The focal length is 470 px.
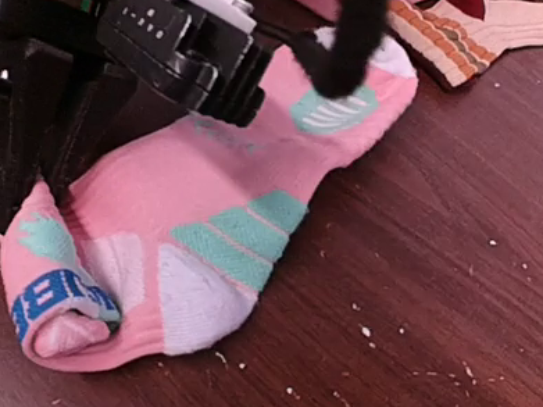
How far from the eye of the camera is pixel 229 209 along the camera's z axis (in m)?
0.193

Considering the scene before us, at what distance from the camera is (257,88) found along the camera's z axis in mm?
129

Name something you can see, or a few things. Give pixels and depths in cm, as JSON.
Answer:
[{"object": "pink sock", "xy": [213, 213], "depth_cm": 19.1}, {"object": "tan sock", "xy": [483, 29], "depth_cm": 35.5}]

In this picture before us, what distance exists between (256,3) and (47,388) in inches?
11.26

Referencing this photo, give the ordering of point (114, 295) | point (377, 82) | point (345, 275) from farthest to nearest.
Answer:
point (377, 82) > point (345, 275) > point (114, 295)

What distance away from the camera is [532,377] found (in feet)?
0.599

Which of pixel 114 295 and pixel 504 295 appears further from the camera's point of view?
pixel 504 295

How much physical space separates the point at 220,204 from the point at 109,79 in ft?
0.222

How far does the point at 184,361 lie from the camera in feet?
0.567

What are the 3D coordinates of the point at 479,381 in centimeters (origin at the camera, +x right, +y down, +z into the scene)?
(8.8, 7.8, 18.0)

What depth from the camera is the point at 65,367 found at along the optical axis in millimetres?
150

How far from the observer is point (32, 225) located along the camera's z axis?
0.159 m

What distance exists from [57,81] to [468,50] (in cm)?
29.7

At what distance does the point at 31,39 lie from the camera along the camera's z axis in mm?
142

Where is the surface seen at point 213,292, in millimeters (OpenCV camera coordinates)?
(-22, 33, 173)

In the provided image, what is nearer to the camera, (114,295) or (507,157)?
(114,295)

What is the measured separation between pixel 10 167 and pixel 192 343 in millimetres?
96

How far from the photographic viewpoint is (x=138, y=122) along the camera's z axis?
243 millimetres
